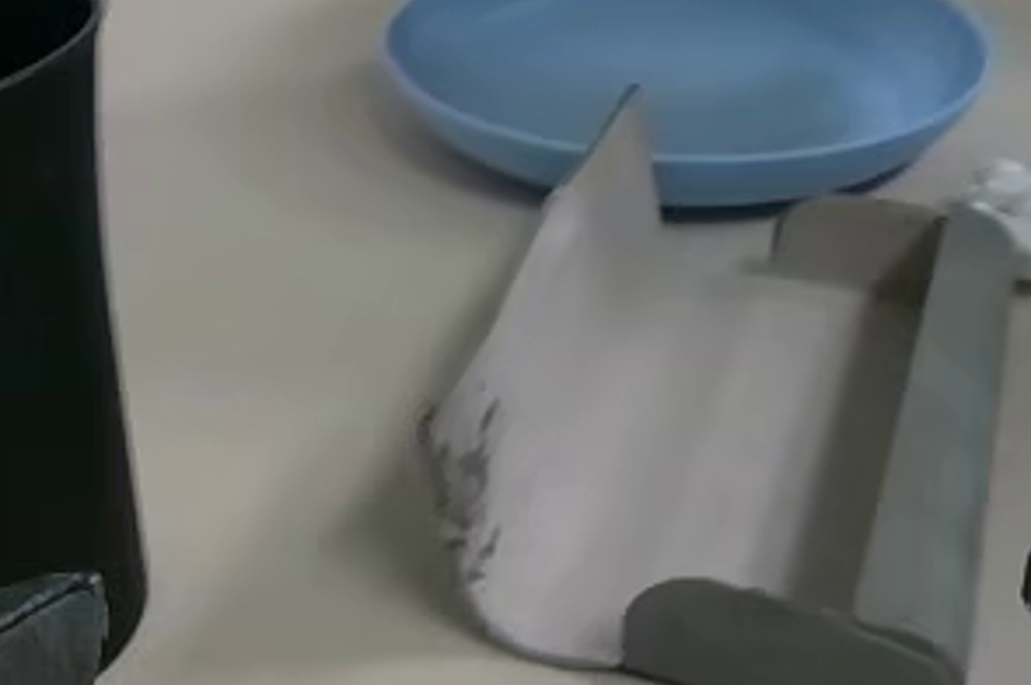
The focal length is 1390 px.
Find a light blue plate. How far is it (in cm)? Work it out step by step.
Location: (798, 71)
Edge pixels: (393, 75), (983, 75)
Span in pixels = 983 − 393 = 590 px
Physical span ≈ 18.5 cm
Distance = focal length × physical span / span in pixels = 1390 × 18.5 / 590 = 43.6 cm
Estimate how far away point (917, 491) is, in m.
0.265
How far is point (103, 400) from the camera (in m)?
0.239
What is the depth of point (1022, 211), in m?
0.377
